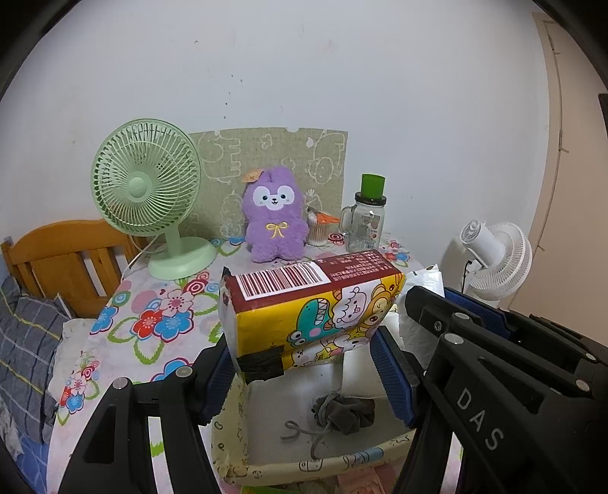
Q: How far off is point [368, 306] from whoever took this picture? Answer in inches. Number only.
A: 3.6
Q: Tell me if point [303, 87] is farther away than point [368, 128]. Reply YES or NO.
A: NO
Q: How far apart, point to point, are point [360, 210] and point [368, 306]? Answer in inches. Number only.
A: 17.8
